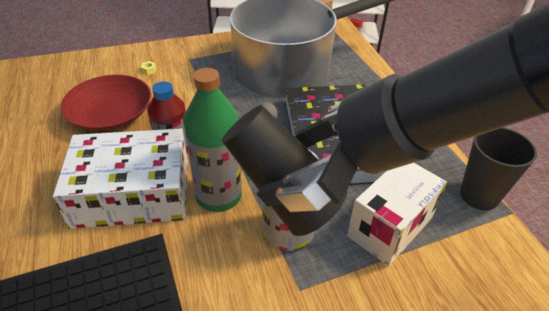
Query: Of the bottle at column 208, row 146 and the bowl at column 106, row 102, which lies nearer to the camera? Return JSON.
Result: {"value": "bottle"}
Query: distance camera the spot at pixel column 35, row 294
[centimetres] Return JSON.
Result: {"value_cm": 53.8}
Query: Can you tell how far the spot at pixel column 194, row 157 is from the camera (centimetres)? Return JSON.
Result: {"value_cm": 58.4}
